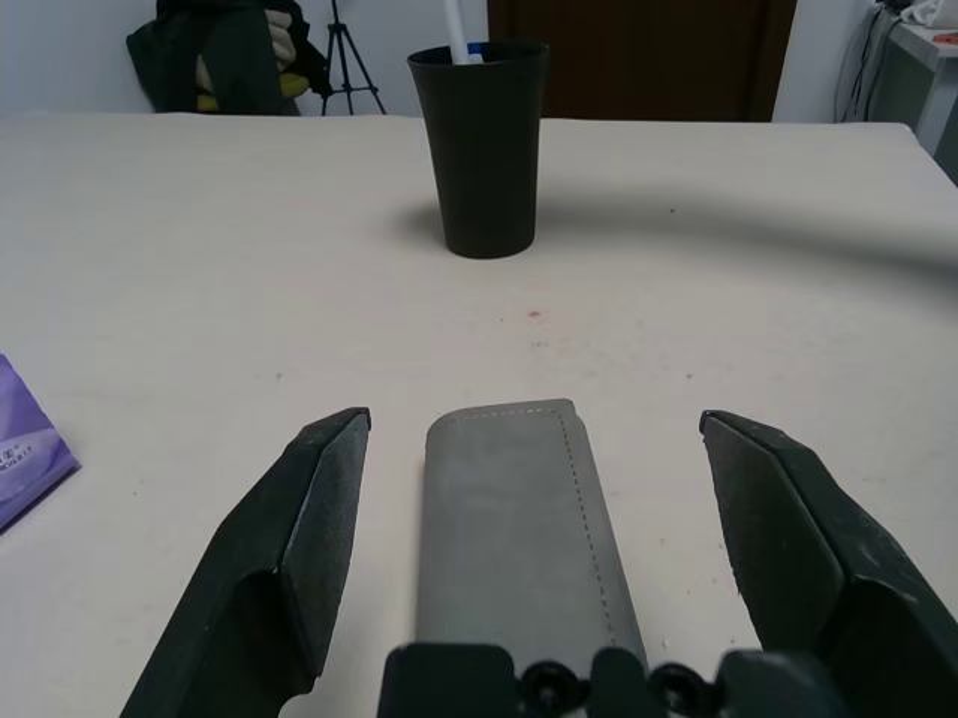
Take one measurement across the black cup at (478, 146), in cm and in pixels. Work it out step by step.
True size ≈ 11.3 cm
Edges: (478, 65), (478, 258)
Size in the image = 258 − 65 = 193 px
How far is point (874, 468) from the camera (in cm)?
21.1
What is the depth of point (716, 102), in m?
1.870
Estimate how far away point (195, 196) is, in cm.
52.2
